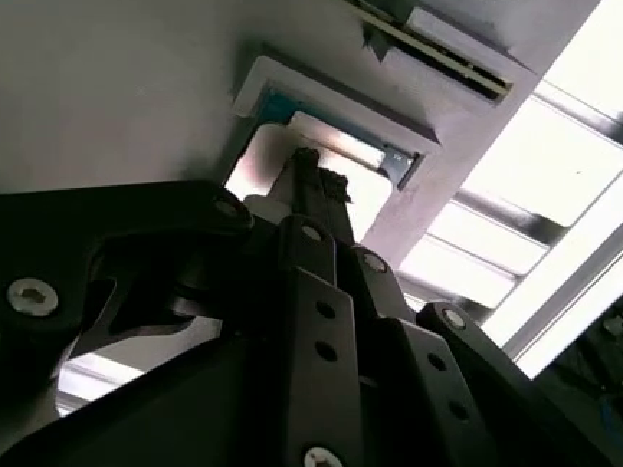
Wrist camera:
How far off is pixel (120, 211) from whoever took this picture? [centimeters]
About 9.5 centimeters.
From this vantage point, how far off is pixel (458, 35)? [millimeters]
About 134 millimeters.
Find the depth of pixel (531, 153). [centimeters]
About 18.4 centimeters.
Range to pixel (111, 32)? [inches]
About 6.0 inches.
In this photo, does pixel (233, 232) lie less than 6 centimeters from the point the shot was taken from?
No.
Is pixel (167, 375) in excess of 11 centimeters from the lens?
No.
